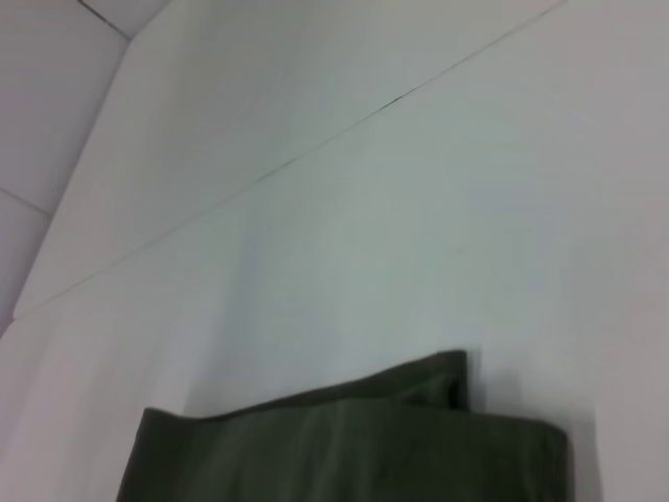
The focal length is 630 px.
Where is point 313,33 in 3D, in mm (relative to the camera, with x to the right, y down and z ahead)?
(-26, -213, 617)

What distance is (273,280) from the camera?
1.495ft

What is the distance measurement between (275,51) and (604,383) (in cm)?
52.1

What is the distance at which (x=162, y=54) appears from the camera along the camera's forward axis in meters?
0.99

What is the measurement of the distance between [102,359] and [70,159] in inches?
22.50

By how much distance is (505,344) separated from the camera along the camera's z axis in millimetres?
288

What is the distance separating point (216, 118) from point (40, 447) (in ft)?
1.23

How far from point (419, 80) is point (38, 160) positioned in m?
0.79

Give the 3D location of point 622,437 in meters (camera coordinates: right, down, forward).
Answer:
(0.103, 0.067, 0.233)

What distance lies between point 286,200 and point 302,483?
0.883 ft

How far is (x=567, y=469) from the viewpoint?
0.23 m

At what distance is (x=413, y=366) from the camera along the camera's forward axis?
29.7cm

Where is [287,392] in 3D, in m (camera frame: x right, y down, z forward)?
(-0.032, 0.084, 0.383)

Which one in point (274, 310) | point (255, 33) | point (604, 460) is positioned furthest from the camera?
point (255, 33)

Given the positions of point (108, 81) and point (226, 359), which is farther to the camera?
point (108, 81)

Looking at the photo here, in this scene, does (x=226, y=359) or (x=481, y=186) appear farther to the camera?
(x=226, y=359)

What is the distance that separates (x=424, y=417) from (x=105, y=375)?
416mm

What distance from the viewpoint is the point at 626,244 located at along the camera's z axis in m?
0.27

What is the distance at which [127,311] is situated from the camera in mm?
621

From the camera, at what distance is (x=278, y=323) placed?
0.43 m

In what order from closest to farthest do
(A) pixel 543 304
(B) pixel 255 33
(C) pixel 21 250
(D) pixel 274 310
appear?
1. (A) pixel 543 304
2. (D) pixel 274 310
3. (B) pixel 255 33
4. (C) pixel 21 250

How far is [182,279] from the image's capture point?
22.25 inches

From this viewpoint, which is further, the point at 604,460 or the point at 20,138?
the point at 20,138
